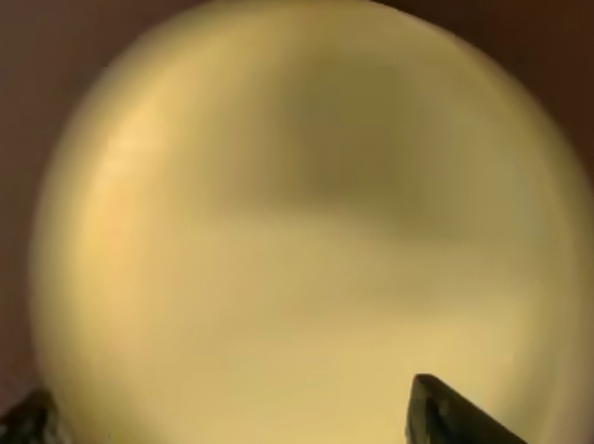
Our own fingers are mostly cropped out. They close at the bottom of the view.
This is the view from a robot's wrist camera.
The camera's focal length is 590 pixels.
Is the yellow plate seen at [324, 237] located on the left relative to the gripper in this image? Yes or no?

No.

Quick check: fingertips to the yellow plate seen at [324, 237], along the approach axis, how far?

Roughly 11.8 cm ahead of the tips.

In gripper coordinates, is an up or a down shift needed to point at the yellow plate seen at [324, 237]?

It's down in the gripper's frame.

